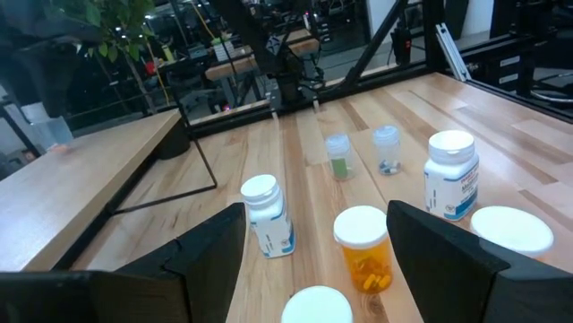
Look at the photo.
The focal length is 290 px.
What translation of the gripper, in its own frame, lands the fingertips on the white cap @ 319,305 (metres)? Answer in JSON. Positive means left and up and forward.
Answer: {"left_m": -0.009, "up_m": -0.090, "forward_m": 0.045}
left or right to line up w/ the white bottle @ 452,164? Answer in JSON.
Answer: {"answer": "right"}
How far ahead of the fingertips, along the gripper's axis, is the white bottle @ 452,164 (metres)? Answer in JSON.
Answer: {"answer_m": 0.157}
